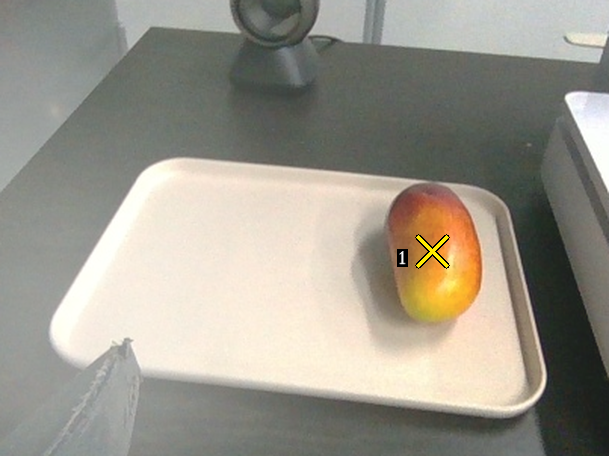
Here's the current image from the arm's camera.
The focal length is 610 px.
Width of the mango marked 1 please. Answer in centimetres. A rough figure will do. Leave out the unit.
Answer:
6
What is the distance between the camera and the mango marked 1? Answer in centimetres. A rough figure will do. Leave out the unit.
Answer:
38
